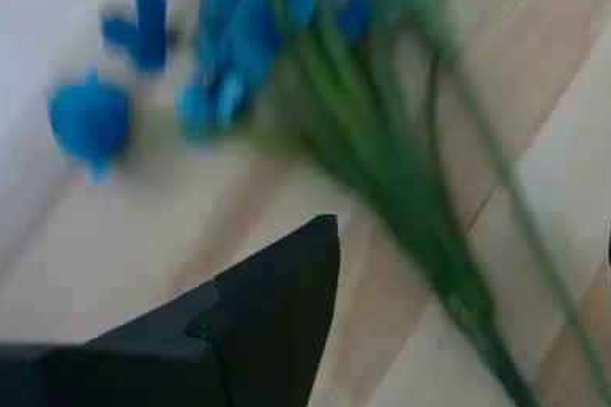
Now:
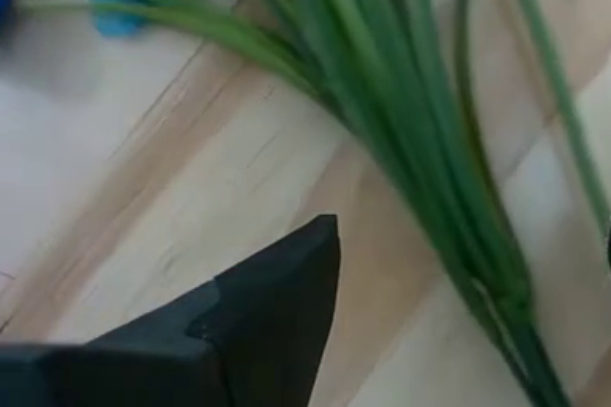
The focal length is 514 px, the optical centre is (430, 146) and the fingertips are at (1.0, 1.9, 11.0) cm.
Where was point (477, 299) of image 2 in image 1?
[456, 309]
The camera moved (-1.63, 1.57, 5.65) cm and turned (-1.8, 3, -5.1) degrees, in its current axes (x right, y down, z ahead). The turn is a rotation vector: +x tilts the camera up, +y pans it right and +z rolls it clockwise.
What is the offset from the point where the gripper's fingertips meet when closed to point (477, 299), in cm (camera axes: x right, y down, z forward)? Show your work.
Same point in image 1: (456, 309)
Lens distortion: small
With the camera's turn undone = (456, 309) rotated by (1.8, -3, 5.1) degrees = (415, 292)
Disparity in x = 415 - 477 = -62 px
Pixels from centre = 415 - 430 = -15 px
Depth = (focal length * move right - pixels from centre * move ahead) / disparity = (514 * (-1.63) - (-15) * 5.65) / (-62) = (-837.82 - (-84.75)) / (-62) = -753.07 / (-62) = 12.1 cm
Right of the camera = (x - centre x) * depth / focal length = (477 - 430) * 12.1 / 514 = 1.1 cm
Down from the camera = (y - centre y) * depth / focal length = (299 - 146) * 12.1 / 514 = 3.6 cm
Offset = (right, down, depth) - fingertips = (1.1, 3.6, 12.1) - (1.0, 1.9, 11.0) = (0.1, 1.7, 1.1) cm
Between the fingers? no
